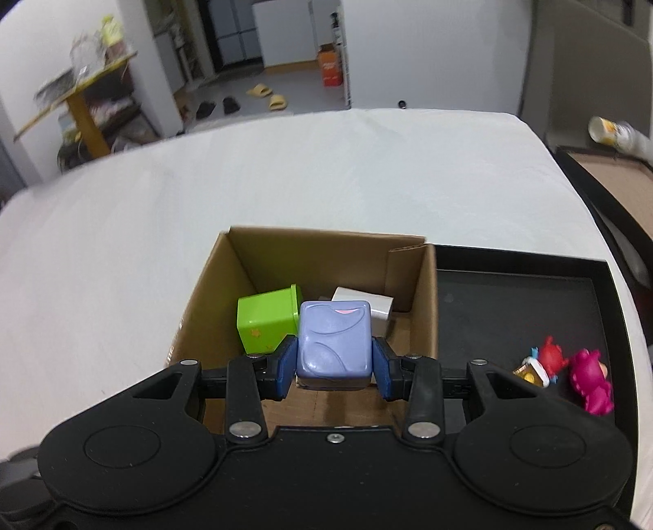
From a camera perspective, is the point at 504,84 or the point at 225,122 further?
the point at 225,122

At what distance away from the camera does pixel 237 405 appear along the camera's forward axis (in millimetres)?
64

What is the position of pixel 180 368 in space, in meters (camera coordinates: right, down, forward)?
(-0.047, 0.029, 0.080)

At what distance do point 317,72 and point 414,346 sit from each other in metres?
2.46

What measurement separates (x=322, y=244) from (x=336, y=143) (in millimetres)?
330

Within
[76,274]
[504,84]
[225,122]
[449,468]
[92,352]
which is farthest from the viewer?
[225,122]

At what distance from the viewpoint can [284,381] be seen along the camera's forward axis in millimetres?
96

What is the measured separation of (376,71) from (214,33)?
7.586 feet

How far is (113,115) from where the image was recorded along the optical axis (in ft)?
3.59

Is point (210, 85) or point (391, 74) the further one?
point (210, 85)

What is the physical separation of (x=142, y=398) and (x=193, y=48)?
3.48 m

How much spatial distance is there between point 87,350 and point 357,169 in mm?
451

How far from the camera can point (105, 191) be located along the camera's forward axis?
0.51 meters

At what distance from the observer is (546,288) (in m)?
0.27

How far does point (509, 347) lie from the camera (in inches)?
9.39

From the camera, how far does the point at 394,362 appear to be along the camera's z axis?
0.10 metres

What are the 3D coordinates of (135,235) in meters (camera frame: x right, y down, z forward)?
(-0.315, -0.056, 0.400)

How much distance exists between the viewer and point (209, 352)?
0.20 m

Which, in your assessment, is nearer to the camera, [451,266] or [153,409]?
[153,409]

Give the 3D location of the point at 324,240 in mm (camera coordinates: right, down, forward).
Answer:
(-9, -21, 211)

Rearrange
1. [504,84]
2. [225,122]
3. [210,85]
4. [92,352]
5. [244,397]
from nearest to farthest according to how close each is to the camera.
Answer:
[244,397], [92,352], [504,84], [225,122], [210,85]

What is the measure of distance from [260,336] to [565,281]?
12.35 inches

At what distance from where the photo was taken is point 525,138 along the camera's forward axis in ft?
1.48
